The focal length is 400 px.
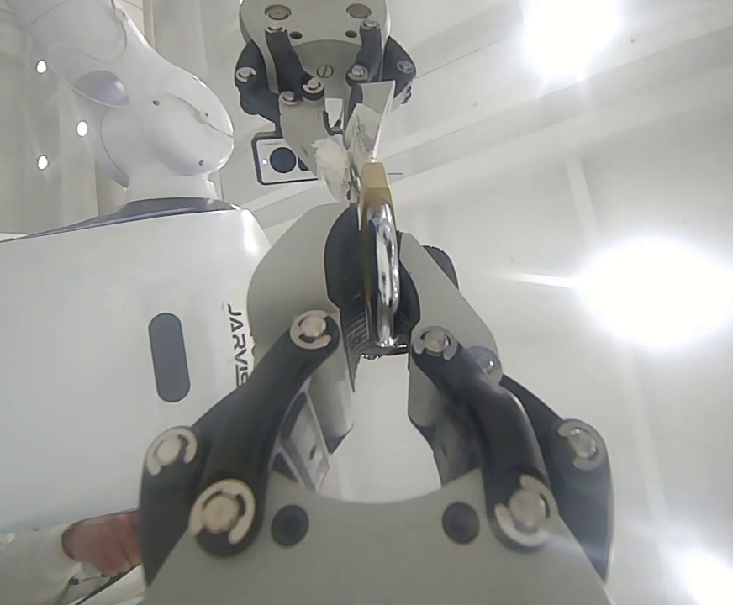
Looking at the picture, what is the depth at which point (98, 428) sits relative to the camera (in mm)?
326

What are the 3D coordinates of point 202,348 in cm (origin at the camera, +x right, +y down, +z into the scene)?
(-13.9, 3.8, 35.5)

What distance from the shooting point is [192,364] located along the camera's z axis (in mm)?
352

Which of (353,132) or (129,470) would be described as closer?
(353,132)

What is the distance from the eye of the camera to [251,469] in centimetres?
7.2

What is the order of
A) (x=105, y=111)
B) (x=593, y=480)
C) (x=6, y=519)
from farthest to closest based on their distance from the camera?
(x=105, y=111), (x=6, y=519), (x=593, y=480)

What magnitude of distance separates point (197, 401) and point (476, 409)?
327 mm

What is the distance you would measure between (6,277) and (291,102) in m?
0.288

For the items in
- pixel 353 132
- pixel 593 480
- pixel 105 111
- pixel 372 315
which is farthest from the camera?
pixel 105 111

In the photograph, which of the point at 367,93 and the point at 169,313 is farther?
the point at 169,313

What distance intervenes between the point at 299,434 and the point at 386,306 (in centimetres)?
3.7

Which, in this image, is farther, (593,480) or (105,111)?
(105,111)

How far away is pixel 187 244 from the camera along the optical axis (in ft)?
1.206

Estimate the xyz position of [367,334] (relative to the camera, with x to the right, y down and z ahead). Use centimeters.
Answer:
(0.0, 0.8, 10.7)

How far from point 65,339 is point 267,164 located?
209mm

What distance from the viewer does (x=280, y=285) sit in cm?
10.0

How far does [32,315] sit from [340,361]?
337 mm

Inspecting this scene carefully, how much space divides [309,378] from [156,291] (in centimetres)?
31.2

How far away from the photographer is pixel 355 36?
0.177 meters

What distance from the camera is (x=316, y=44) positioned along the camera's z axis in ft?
0.570

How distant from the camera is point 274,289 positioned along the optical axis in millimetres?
99

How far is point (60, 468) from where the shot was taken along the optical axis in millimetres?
315

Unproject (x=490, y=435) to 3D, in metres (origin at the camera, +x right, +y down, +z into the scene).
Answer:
(0.022, 0.024, 0.073)
